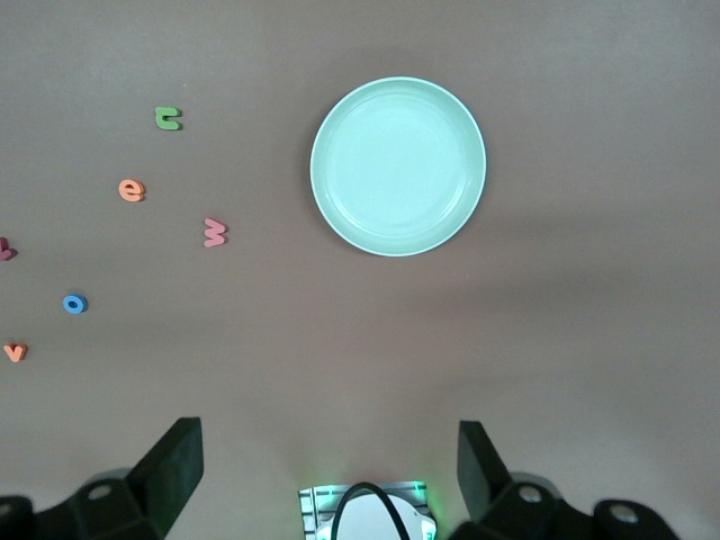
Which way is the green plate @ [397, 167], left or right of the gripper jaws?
My answer: right.
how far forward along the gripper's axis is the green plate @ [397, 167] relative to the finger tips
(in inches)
The green plate @ [397, 167] is 14.2 in ahead.
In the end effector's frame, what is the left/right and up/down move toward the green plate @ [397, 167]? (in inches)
The gripper should go 2.2 in to the right and 5.5 in up.
